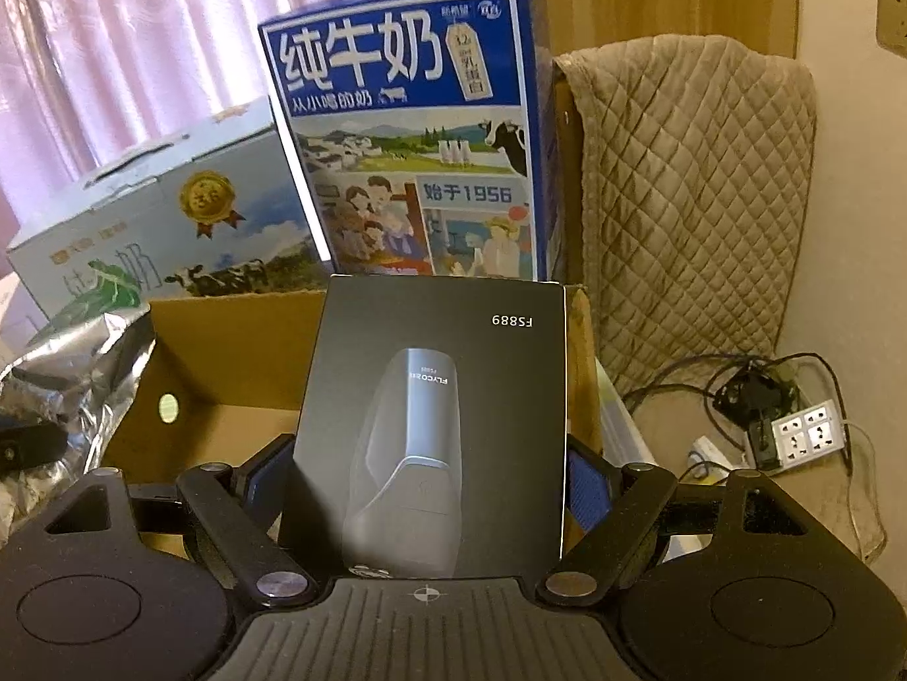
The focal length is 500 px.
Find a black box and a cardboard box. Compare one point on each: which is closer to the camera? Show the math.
Black box: pixel (432, 440), depth ≈ 12.2 cm
Cardboard box: pixel (198, 211), depth ≈ 36.9 cm
Depths: 12.2 < 36.9
Closer to the camera: black box
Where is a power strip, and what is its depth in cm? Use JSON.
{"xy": [809, 434], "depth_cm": 52.6}
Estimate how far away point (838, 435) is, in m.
0.495
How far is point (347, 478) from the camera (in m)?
0.120
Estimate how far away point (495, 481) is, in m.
0.116
